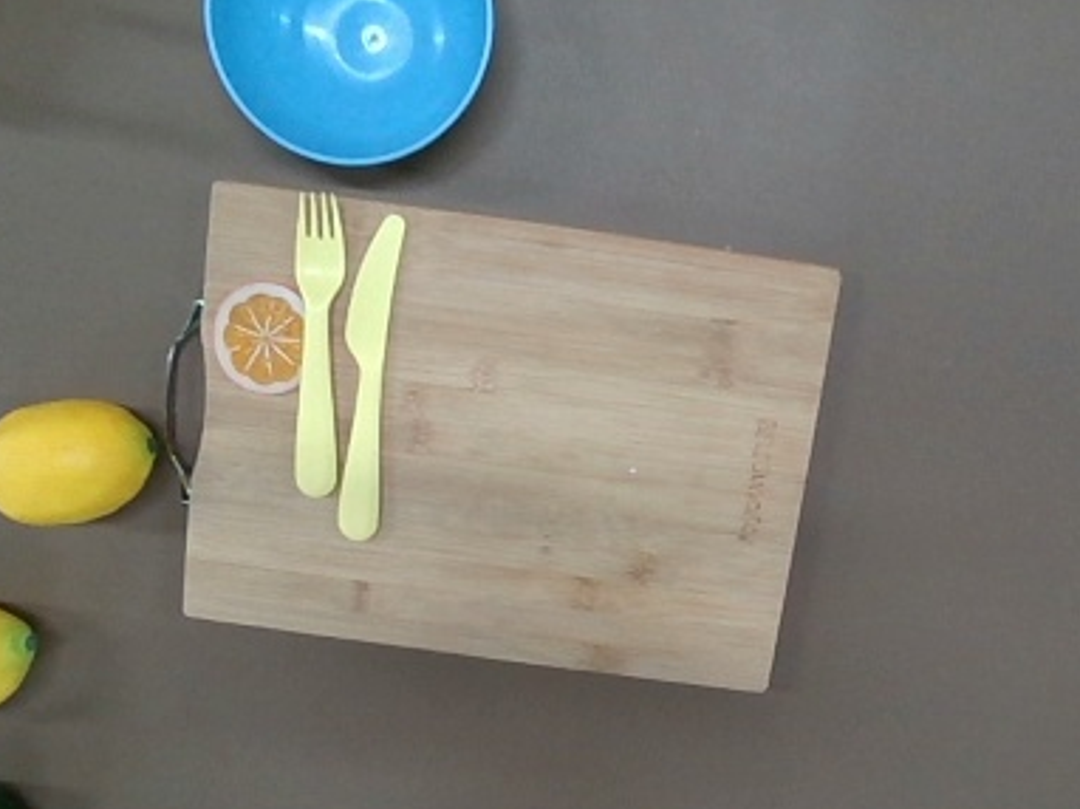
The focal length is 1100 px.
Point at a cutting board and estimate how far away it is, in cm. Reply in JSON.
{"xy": [603, 400], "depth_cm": 58.7}
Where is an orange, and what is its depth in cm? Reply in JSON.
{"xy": [258, 338], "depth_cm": 57.4}
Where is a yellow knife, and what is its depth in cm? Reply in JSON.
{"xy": [371, 304], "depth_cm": 57.2}
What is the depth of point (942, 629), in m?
0.624
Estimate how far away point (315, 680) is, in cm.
62.5
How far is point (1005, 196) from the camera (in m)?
0.580
